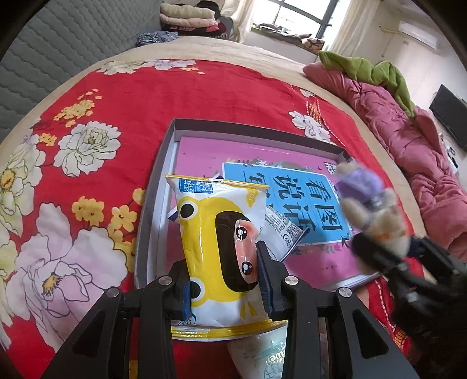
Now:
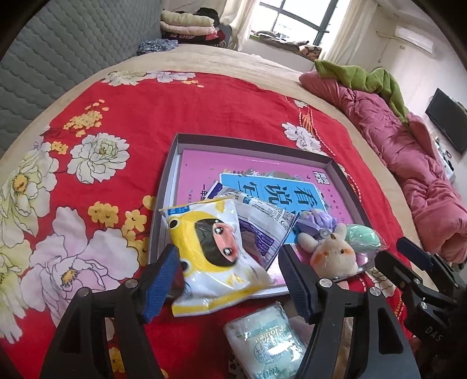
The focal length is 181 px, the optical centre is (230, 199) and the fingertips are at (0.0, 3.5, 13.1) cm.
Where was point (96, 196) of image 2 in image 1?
[82, 190]
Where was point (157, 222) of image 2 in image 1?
[147, 220]
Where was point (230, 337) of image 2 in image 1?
[236, 358]
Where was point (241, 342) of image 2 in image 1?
[250, 364]
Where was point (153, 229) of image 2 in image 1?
[142, 229]
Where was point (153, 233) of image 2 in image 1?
[141, 233]
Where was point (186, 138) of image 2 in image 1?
[184, 124]
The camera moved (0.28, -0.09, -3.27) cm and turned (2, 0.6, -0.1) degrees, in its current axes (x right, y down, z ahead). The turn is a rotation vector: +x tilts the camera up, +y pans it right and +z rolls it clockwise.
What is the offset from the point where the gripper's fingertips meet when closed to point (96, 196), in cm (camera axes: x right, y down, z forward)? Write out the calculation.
In image 1: (82, 190)
Lens distortion: too large to triangulate
Depth ≈ 17.4 cm
Right of the camera ≈ -16.1 cm
Down from the camera ≈ -0.5 cm
From the fingertips = (right, down, depth) - fingertips = (-16.1, -0.5, 17.4) - (0.0, 3.5, 13.1) = (-16.1, -4.0, 4.3) cm
Is that point where the fingertips would close? no
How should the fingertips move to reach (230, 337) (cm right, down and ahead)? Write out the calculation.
In image 1: (236, 358)
Lens distortion: too large to triangulate
Depth ≈ 11.9 cm
Right of the camera ≈ 0.0 cm
Down from the camera ≈ 11.5 cm
From the fingertips = (right, down, depth) - fingertips = (0.0, 11.5, 11.9) - (0.0, 3.5, 13.1) = (0.0, 8.0, -1.2) cm
Is that point where the fingertips would close? no
